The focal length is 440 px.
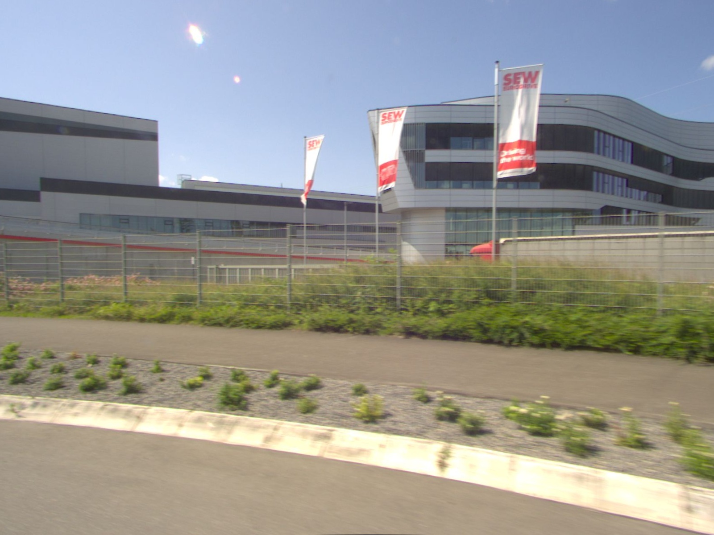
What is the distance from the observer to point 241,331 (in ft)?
29.1

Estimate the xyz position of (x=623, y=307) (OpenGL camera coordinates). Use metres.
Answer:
(4.33, -0.63, -6.99)

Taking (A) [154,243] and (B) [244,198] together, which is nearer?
(A) [154,243]

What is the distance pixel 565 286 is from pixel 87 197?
70.5m

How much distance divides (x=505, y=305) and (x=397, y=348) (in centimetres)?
216

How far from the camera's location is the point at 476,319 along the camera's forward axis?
23.6 feet

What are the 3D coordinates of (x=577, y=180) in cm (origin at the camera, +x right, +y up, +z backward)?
(2426, 915, -4765)

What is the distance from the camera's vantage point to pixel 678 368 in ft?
17.7

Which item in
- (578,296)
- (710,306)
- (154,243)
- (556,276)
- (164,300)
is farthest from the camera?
(154,243)

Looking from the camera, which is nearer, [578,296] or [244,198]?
[578,296]

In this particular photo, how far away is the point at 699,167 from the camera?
64833mm

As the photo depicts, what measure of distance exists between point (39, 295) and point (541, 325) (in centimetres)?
1671

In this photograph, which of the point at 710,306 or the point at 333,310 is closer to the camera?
the point at 710,306

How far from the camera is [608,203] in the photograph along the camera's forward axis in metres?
50.1

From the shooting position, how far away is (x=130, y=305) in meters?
10.7

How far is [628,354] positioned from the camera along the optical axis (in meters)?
6.20

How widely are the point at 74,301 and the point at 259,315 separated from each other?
668 centimetres

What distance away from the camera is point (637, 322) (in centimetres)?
652

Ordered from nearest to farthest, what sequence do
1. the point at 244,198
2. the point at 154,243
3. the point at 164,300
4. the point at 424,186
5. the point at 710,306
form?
1. the point at 710,306
2. the point at 164,300
3. the point at 154,243
4. the point at 424,186
5. the point at 244,198

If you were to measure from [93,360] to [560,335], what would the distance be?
7126 mm

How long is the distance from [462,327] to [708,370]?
3.34 m

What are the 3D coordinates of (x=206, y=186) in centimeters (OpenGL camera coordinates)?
(-2727, 1411, -8064)

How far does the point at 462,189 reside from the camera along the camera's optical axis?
4718 cm
